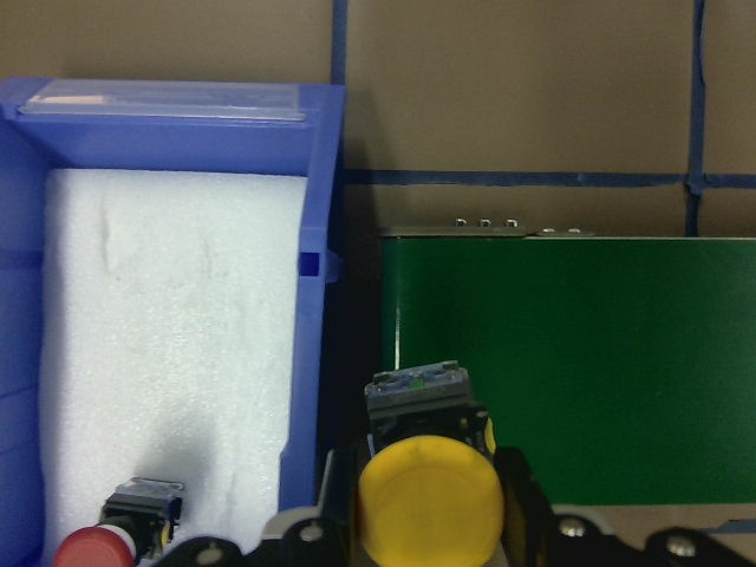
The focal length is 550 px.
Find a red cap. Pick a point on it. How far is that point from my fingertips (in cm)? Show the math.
Where the fingertips would meet: at (423, 482), depth: about 16.0 cm
Red cap: at (96, 546), depth: about 26.2 cm
Forward = object depth - fingertip depth = 26.2 - 16.0 = 10.2 cm
Right of the fingertips: about -14.9 cm
Down from the fingertips: about 6.8 cm
Straight-line distance = sqrt(forward^2 + right^2 + down^2) = sqrt(10.2^2 + (-14.9)^2 + 6.8^2) = 19.3 cm
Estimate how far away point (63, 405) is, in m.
0.337
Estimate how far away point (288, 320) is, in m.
0.338
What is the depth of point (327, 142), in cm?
28.0
